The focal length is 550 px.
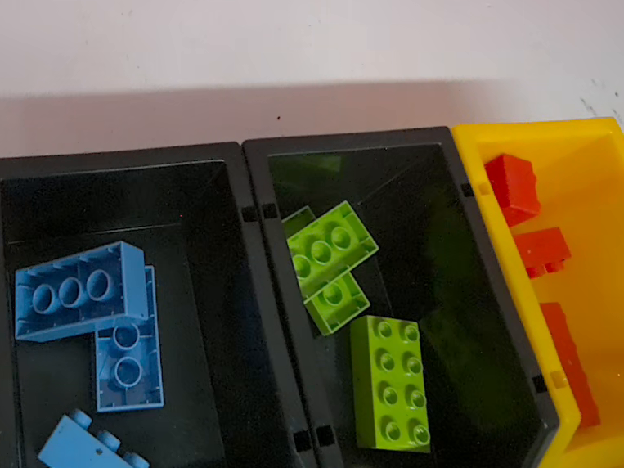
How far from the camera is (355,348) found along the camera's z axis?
1.096 feet

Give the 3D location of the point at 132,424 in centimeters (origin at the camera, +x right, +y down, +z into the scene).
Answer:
(-9.0, 8.9, 26.7)

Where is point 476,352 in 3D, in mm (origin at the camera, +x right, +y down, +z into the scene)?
(76, 54, 312)

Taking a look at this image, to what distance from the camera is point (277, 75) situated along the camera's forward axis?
38.4cm

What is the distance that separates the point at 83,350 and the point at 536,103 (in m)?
0.392

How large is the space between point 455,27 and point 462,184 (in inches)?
8.56

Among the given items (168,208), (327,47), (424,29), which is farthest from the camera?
(424,29)

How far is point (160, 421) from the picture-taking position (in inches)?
10.79

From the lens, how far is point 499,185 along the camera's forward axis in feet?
1.142

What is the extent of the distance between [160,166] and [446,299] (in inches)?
6.70

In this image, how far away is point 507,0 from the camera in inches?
20.47

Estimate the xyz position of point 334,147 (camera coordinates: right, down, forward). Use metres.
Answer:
(0.008, -0.040, 0.281)

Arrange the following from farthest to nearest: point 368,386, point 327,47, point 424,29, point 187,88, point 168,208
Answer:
point 424,29
point 327,47
point 187,88
point 368,386
point 168,208

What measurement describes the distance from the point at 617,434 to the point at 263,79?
273 millimetres

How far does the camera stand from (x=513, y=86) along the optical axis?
48.5 centimetres

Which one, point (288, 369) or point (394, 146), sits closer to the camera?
point (288, 369)

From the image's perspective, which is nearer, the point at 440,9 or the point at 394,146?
the point at 394,146

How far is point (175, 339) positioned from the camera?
0.290 meters

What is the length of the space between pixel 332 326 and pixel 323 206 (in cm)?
6.9

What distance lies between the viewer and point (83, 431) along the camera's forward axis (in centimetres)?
22.7

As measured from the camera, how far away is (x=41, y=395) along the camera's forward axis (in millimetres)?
250

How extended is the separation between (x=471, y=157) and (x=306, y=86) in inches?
4.96

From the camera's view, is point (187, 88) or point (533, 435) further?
point (187, 88)
